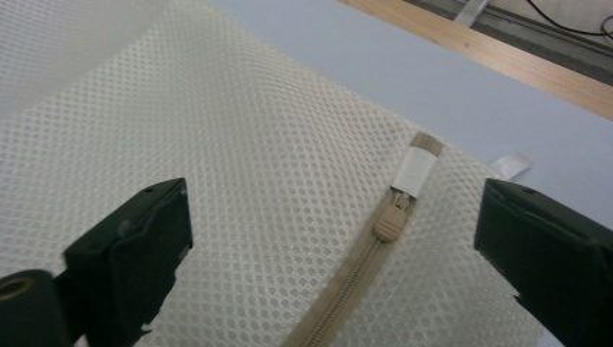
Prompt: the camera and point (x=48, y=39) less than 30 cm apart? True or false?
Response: True

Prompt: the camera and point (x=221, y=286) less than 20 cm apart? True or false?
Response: True

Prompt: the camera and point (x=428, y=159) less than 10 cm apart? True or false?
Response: False

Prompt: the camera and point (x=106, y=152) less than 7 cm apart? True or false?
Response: False

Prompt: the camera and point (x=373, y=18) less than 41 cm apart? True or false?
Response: True

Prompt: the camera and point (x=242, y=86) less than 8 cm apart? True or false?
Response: False

